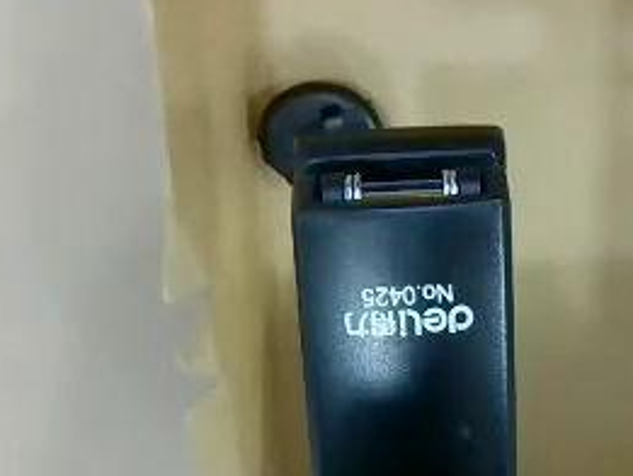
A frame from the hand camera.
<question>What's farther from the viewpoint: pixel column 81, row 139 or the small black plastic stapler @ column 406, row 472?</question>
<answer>pixel column 81, row 139</answer>
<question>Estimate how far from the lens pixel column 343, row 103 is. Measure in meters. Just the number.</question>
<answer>0.255</answer>
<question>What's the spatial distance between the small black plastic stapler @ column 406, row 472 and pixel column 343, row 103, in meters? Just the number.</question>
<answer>0.158</answer>
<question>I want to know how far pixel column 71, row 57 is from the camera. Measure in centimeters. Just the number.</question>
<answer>28.2</answer>
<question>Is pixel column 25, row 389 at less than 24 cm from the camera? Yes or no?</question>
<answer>no</answer>
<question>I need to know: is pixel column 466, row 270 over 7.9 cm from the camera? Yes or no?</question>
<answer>yes</answer>
